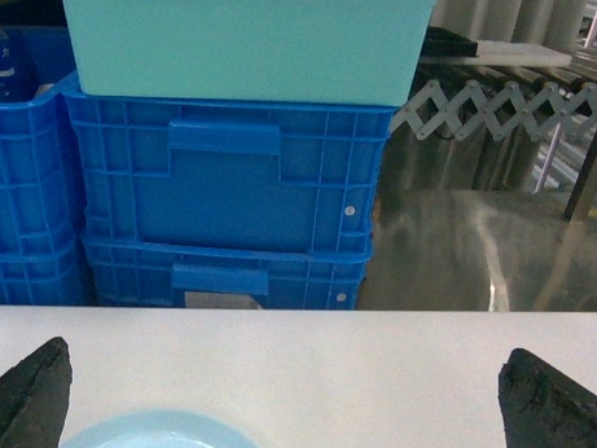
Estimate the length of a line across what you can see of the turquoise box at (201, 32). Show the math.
Real size ≈ 30.3 cm
Edge pixels: (69, 26), (422, 43)
Size in pixels = √((422 − 69)² + (43 − 26)²) = 353 px
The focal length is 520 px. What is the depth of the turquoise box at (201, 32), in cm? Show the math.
Depth = focal length × real size ÷ size in pixels = 520 × 30.3 ÷ 353 = 44.6 cm
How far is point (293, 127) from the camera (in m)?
0.486
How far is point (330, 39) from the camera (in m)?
0.442
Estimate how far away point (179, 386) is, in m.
0.447
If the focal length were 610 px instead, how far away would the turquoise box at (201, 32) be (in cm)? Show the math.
Depth = focal length × real size ÷ size in pixels = 610 × 30.3 ÷ 353 = 52.4 cm
